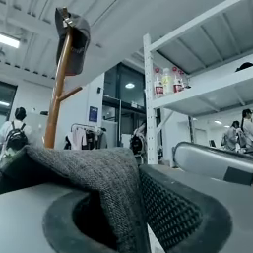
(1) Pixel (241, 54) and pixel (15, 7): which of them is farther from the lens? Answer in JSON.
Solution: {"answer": "pixel (15, 7)"}
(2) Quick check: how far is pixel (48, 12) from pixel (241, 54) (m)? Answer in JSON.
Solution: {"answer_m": 2.38}
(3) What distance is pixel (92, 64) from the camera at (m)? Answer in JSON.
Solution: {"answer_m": 2.71}
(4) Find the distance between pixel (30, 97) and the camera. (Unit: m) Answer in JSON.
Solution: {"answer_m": 3.17}
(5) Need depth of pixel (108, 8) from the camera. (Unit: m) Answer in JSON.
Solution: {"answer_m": 1.58}
